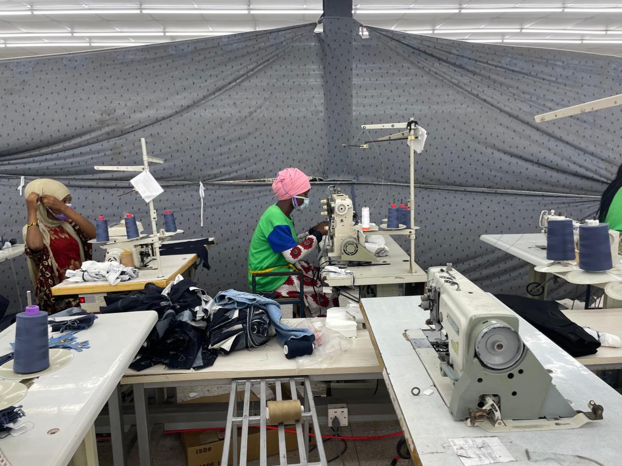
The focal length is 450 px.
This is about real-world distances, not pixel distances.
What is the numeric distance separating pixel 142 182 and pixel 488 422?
2358 millimetres

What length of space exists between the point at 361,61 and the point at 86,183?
3007 mm

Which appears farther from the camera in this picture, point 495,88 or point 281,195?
point 495,88

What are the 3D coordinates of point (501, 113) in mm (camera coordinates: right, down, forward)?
(1956, -1233, 4621)

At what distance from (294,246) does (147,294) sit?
1417 mm

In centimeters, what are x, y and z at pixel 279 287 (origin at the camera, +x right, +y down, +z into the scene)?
(-25, 42, 349)

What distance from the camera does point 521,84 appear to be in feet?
15.1

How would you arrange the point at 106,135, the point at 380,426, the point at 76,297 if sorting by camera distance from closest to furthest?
the point at 380,426, the point at 76,297, the point at 106,135

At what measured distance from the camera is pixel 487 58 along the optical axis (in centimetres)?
455

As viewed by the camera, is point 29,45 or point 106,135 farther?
point 29,45

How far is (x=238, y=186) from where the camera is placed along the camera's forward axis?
182 inches

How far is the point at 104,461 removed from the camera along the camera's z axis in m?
2.45

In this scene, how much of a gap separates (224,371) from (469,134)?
12.3 ft

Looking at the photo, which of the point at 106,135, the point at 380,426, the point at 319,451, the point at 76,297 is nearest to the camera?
the point at 319,451

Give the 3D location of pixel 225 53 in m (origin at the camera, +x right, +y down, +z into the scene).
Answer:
(-0.85, -1.79, 4.46)

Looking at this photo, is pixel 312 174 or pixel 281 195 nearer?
pixel 281 195

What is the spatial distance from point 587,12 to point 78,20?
804 cm

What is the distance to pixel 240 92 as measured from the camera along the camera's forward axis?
4527 millimetres

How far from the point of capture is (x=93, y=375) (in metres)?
1.45

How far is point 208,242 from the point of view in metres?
4.33

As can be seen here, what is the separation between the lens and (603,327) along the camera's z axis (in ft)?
6.85

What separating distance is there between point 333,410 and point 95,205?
3.50m

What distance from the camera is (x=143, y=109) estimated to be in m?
4.46
